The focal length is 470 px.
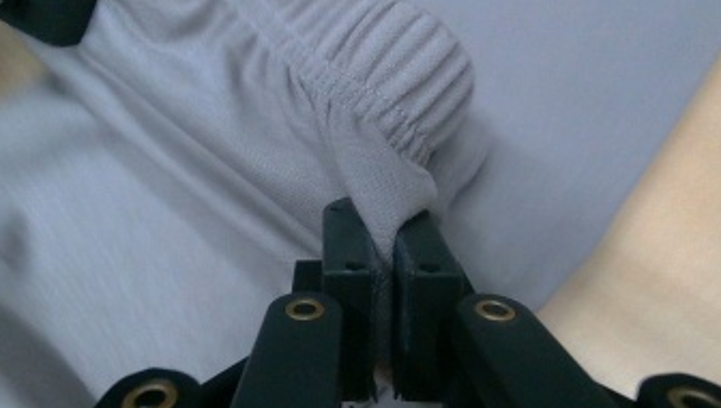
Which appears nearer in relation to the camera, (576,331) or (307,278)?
(307,278)

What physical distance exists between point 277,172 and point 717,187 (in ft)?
0.410

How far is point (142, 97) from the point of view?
0.132 metres

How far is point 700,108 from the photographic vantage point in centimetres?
15.3

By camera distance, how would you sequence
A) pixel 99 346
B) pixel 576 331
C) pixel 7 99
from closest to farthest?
pixel 99 346 < pixel 576 331 < pixel 7 99

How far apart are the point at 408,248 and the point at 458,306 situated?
0.047ft

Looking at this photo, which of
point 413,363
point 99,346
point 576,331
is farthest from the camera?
point 576,331

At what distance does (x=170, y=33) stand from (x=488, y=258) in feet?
0.341

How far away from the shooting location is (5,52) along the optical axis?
171mm

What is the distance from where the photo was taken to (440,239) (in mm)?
85

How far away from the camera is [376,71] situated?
9.8 cm

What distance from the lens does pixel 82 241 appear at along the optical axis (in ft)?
0.379

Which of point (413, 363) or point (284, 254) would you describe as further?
point (284, 254)

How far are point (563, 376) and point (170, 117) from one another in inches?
4.43

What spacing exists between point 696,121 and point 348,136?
0.119 m

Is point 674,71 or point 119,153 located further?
point 674,71

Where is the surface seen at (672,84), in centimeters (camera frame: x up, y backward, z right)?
(3.8, -15.8, 10.0)

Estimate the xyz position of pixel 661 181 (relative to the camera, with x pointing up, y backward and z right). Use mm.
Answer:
(6, -142, 87)

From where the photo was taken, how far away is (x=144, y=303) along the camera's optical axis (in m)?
0.106

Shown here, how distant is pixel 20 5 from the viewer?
145 millimetres

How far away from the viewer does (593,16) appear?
0.173 metres

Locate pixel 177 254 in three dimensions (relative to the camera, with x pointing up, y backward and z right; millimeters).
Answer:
(-13, -112, -46)

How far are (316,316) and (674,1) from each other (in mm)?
182
